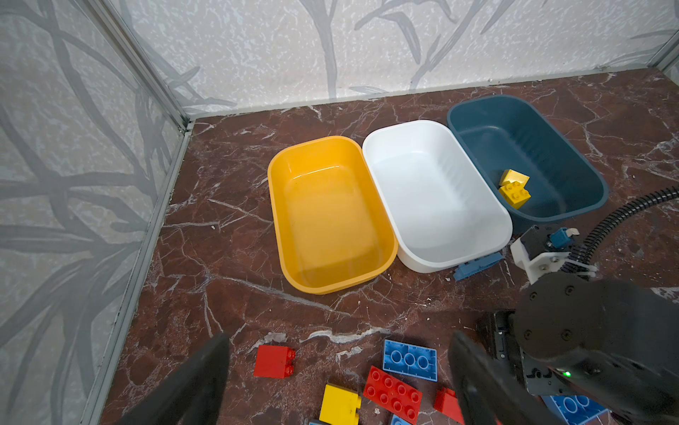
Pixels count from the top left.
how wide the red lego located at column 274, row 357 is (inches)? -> 1.7 inches
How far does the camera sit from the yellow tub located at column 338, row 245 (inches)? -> 15.4 inches
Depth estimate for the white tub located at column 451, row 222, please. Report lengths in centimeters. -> 40.0 centimeters
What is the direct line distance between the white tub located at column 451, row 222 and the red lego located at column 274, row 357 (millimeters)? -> 327 millimeters
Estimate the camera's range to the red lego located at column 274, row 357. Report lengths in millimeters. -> 297 millimeters
